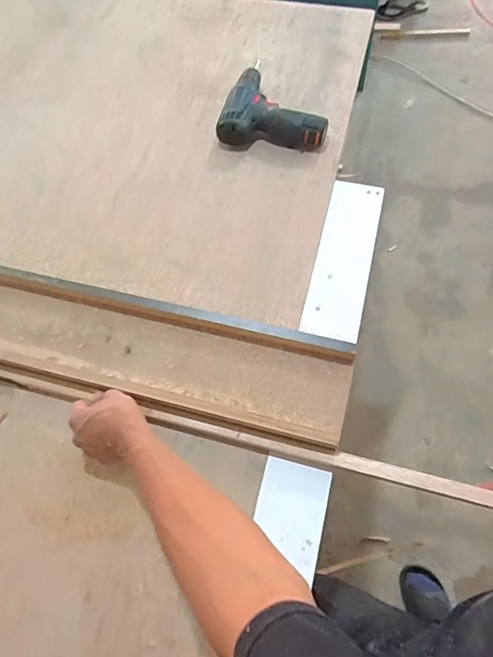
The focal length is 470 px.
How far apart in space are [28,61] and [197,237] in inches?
20.92

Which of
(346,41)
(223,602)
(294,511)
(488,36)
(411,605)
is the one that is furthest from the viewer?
(488,36)

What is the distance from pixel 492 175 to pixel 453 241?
0.312 m

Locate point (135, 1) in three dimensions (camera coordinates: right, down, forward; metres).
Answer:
(-0.242, -0.714, 1.027)

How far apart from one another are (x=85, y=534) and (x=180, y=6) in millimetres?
1042

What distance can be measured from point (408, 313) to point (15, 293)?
1.227 metres

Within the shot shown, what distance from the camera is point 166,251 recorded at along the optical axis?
74.7cm

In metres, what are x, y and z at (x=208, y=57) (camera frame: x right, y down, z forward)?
(-0.077, -0.547, 0.951)

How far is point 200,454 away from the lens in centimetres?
61.5

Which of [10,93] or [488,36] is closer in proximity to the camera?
[10,93]

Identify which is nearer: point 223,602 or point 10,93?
point 223,602

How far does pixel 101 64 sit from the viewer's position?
0.948 metres

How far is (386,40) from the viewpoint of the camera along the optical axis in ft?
6.816

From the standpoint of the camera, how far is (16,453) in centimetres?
61.9

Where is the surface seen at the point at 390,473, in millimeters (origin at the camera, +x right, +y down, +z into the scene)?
(175, 177, 573)

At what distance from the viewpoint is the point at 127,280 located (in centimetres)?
72.8

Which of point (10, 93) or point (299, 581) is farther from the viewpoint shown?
point (10, 93)

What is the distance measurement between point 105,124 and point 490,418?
51.80 inches

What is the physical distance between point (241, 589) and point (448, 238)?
166.7 centimetres

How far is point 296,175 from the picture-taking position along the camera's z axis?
0.800m

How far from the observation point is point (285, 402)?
620mm

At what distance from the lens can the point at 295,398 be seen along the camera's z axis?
0.620 metres

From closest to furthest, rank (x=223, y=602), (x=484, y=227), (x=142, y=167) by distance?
(x=223, y=602) < (x=142, y=167) < (x=484, y=227)
